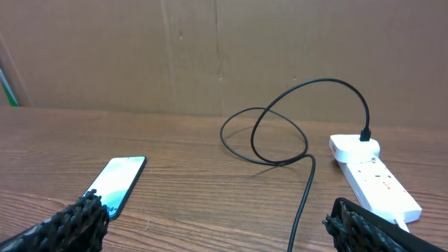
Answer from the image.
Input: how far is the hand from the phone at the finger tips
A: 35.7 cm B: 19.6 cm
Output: A: 35.7 cm
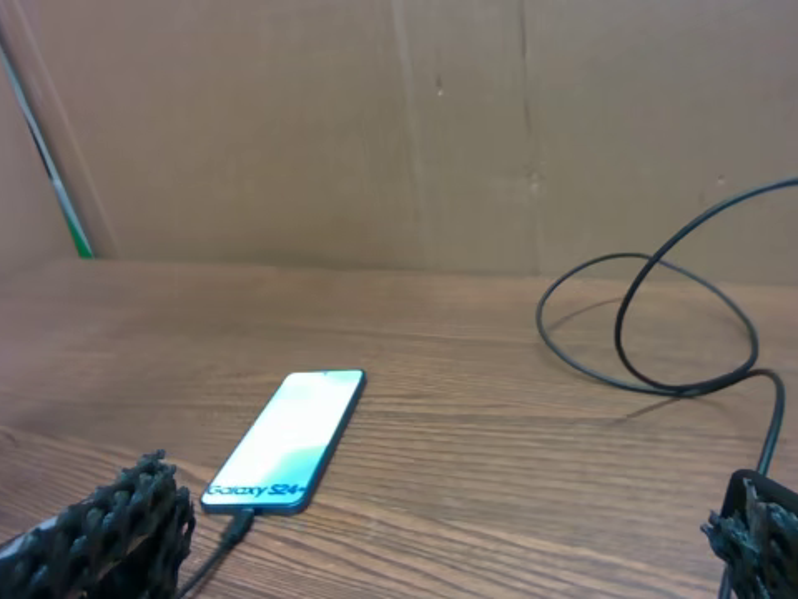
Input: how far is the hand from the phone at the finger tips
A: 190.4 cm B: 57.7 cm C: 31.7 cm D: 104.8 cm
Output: C: 31.7 cm
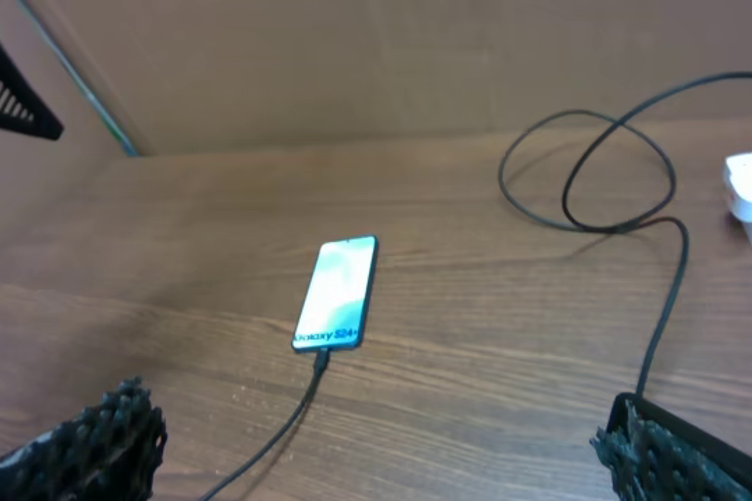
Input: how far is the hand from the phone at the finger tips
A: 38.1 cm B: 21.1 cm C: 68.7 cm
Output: A: 38.1 cm
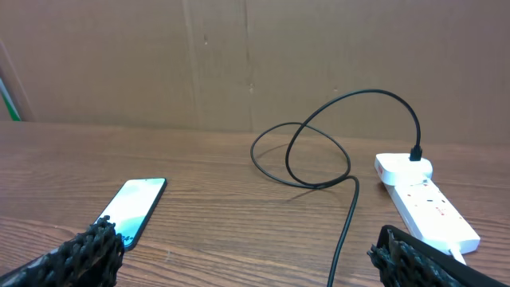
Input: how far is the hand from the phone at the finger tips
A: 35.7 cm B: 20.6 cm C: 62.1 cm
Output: A: 35.7 cm
